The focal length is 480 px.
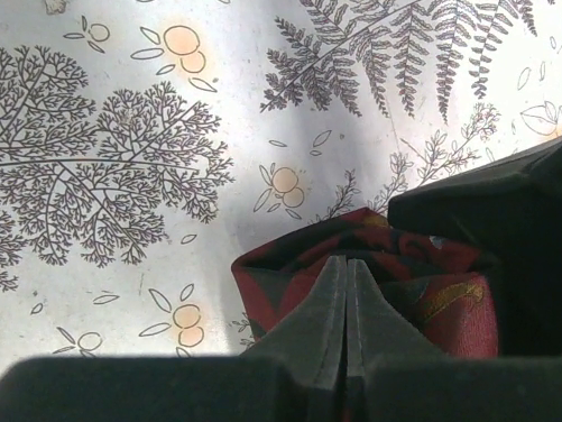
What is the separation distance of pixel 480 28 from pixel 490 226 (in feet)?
0.379

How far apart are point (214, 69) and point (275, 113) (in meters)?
0.026

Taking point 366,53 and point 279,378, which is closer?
point 279,378

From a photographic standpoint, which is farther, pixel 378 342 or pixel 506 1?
pixel 506 1

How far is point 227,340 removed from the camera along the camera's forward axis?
188 mm

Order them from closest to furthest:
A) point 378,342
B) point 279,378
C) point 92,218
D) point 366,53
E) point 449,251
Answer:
point 279,378 < point 378,342 < point 449,251 < point 92,218 < point 366,53

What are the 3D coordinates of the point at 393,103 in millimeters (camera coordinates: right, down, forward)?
(47, -45, 196)

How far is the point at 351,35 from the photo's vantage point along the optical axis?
0.185 meters

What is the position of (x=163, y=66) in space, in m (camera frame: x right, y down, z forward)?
(-0.038, -0.048, 0.166)

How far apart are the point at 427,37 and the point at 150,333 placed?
0.159 metres

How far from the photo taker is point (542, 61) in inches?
8.58

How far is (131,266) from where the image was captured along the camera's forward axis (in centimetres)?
17.3

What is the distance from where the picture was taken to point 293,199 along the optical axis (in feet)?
0.616

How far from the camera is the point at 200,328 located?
184 millimetres

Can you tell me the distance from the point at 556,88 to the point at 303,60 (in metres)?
0.137

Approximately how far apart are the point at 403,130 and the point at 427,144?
1.4cm

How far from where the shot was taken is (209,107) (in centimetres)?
17.3

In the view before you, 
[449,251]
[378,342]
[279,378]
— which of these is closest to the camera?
[279,378]

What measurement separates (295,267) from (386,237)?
3.4 cm

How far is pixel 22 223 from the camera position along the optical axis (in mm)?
161

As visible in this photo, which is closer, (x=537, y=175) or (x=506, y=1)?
(x=537, y=175)

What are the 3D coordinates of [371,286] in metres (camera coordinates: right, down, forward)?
(0.022, 0.019, 0.117)

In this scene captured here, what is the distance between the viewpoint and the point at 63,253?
0.166 m
